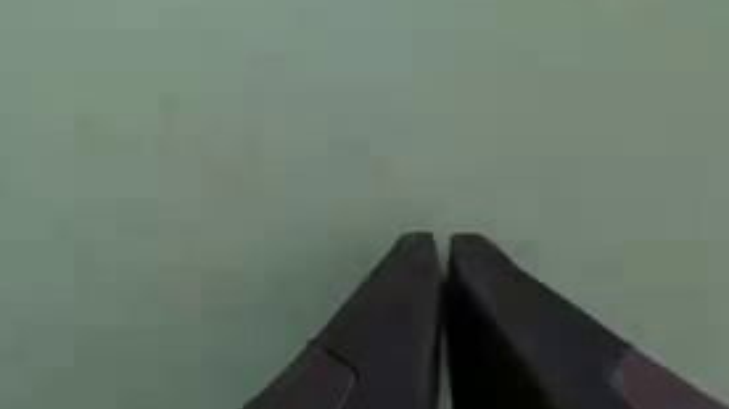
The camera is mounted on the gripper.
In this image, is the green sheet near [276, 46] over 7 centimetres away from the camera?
Yes.

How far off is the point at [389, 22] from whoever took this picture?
Roughly 10.2 centimetres from the viewpoint.

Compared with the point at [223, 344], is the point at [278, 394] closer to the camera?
Yes.

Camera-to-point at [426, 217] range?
Approximately 10.0 centimetres.

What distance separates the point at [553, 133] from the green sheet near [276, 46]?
Close to 3.5 centimetres.

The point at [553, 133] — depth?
I'd say 10.5 centimetres.

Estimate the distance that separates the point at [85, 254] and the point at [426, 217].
Close to 3.8 centimetres.

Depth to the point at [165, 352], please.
About 9.2 centimetres from the camera.

